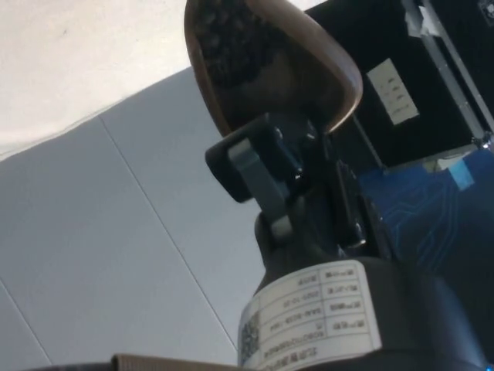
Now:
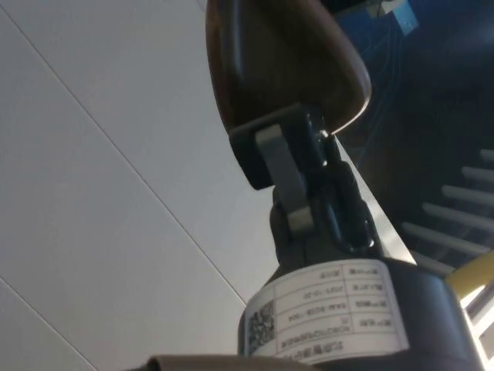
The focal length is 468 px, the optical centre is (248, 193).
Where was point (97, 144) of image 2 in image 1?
[171, 262]
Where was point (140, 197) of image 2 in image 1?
[201, 316]
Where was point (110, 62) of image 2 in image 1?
[194, 192]
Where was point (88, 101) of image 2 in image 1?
[169, 223]
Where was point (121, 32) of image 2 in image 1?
[206, 167]
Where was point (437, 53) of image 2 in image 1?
out of view
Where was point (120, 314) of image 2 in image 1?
out of view
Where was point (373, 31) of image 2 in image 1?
[429, 184]
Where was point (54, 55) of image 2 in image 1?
[148, 182]
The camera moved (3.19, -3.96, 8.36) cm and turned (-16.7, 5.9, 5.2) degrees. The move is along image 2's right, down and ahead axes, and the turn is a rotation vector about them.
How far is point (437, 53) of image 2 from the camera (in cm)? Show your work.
In image 1: out of view, so can't triangulate
Depth by eye ≈ 278.9 cm
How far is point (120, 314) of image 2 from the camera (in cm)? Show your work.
In image 1: out of view, so can't triangulate
Depth by eye ≈ 125.5 cm
